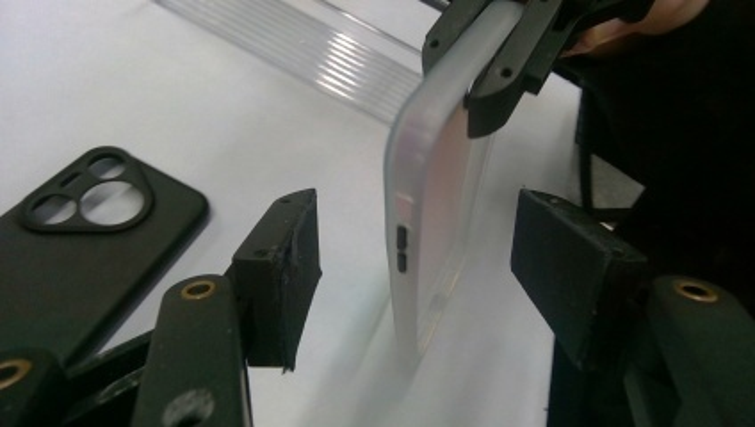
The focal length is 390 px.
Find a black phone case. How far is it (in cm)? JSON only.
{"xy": [82, 267], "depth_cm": 18.7}
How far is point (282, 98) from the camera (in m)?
0.309
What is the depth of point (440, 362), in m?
0.231
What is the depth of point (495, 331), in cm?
25.5
